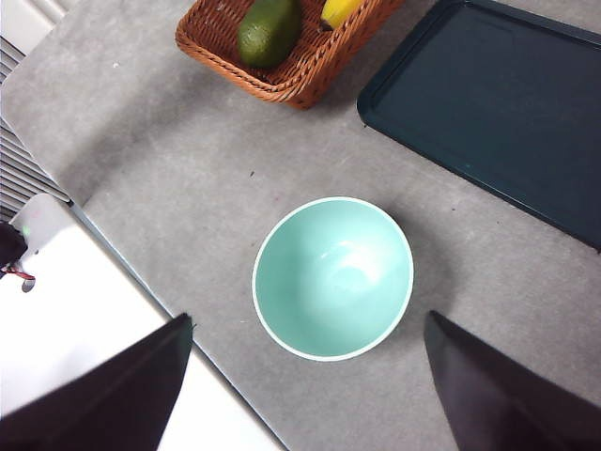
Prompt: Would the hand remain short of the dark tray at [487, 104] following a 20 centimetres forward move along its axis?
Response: Yes

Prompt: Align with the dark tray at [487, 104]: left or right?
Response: Right

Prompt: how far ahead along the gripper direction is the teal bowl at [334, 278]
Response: 21.0 centimetres

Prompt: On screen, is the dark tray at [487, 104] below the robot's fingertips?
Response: No

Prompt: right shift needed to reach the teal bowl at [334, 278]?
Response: Yes

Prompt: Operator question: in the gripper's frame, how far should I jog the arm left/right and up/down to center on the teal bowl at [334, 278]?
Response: 2.2 centimetres to the right, 9.9 centimetres down

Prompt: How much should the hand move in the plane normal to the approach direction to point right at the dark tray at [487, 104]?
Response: 15.4 centimetres to the right, 3.6 centimetres up

